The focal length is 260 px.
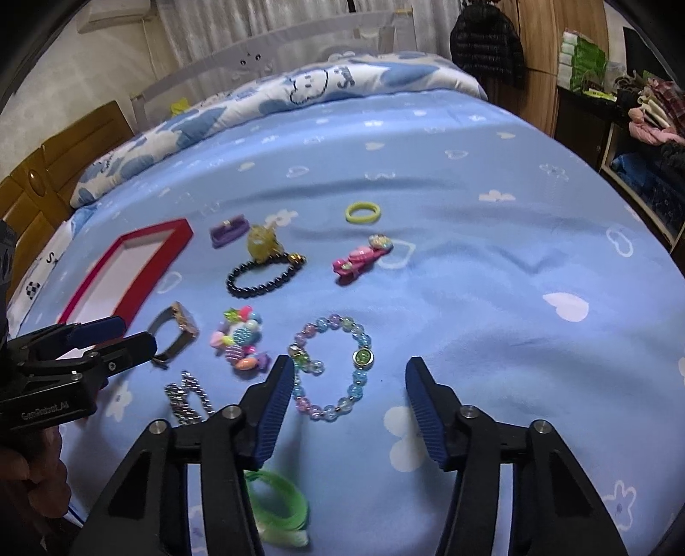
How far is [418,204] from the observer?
256mm

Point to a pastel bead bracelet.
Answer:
[362, 356]

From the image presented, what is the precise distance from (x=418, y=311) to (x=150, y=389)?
221mm

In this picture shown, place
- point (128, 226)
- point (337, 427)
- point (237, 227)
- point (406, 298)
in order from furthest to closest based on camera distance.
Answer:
point (128, 226) → point (237, 227) → point (406, 298) → point (337, 427)

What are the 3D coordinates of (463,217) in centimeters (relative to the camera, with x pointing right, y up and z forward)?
(11.0, 7.2, 22.8)

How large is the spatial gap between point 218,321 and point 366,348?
12.8 centimetres

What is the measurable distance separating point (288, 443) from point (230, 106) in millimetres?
1109

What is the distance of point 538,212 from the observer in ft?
0.689

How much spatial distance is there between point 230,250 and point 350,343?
189 mm

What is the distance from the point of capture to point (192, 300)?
0.747ft

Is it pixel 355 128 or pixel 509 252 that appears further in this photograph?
pixel 355 128

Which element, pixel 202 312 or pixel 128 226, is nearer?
pixel 202 312

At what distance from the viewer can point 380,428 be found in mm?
122

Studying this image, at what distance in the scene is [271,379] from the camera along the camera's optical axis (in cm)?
9.8

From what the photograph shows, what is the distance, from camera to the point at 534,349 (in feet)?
0.417

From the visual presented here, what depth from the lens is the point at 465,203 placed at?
0.241 meters

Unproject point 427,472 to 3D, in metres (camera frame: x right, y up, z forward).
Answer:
(0.039, -0.086, 0.101)

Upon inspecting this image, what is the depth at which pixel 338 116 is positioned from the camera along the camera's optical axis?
58.5 cm
